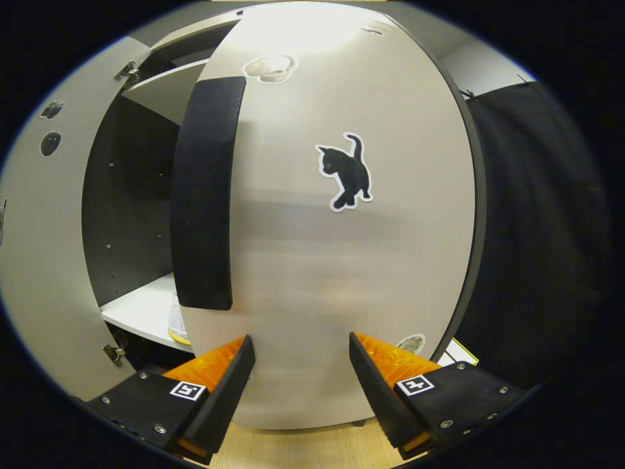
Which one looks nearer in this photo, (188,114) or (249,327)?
(188,114)

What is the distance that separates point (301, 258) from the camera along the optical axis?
0.13 metres

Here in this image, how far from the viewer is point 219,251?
10.7cm

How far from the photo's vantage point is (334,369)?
0.485 ft

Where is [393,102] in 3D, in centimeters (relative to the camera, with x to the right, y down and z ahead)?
(6.8, -12.0, 12.6)

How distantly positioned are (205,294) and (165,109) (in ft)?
1.55

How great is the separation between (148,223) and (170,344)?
0.31 meters

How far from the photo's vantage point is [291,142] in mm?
121

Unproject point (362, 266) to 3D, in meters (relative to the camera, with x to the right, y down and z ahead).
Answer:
(0.035, 0.024, 0.139)

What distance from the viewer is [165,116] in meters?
0.32

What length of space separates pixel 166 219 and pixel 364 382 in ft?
1.73

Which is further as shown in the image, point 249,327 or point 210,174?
point 249,327

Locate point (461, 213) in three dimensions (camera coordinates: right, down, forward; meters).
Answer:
(0.133, -0.022, 0.149)

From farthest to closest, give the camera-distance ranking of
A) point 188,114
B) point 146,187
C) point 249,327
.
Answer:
point 146,187 → point 249,327 → point 188,114

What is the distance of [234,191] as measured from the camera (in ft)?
0.40

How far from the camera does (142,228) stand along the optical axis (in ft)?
1.07

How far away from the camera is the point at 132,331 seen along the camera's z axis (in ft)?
0.58

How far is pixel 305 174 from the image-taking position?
0.12 meters

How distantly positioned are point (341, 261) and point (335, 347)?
8.3 cm

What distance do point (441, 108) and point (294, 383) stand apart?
322mm

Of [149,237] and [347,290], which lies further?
[149,237]

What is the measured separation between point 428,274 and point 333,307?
0.09 metres

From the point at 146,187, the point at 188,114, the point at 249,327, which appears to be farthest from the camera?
the point at 146,187
